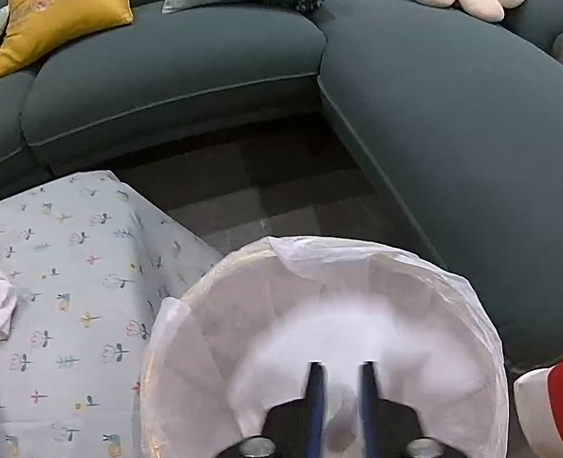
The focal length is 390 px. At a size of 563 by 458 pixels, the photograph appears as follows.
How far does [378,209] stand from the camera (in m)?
0.985

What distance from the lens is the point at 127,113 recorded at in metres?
0.751

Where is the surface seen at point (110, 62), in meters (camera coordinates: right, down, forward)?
(-0.379, -0.362, 0.729)

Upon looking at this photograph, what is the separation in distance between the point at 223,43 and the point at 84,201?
0.541 metres

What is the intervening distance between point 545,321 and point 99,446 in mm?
483

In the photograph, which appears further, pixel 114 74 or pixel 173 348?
pixel 114 74

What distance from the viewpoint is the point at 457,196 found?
19.27 inches

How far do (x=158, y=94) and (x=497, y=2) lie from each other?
1040 mm

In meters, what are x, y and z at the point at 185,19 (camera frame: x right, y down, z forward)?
(-0.244, -0.503, 0.816)

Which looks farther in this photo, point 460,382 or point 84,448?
point 460,382

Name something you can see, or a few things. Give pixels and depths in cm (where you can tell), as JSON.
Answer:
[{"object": "white crumpled tissue", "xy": [341, 342]}, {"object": "patterned table", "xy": [90, 254], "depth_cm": 33.6}, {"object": "bin", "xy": [190, 317], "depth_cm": 26.7}, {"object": "teal sofa", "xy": [467, 115], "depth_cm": 56.9}]

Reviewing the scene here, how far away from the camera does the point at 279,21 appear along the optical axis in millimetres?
827

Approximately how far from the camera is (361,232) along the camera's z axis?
36.66 inches

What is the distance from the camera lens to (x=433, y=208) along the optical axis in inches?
20.39

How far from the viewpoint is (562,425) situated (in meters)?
0.109

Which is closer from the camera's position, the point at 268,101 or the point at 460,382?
the point at 460,382

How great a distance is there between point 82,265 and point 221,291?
0.484 ft

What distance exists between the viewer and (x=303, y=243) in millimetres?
304
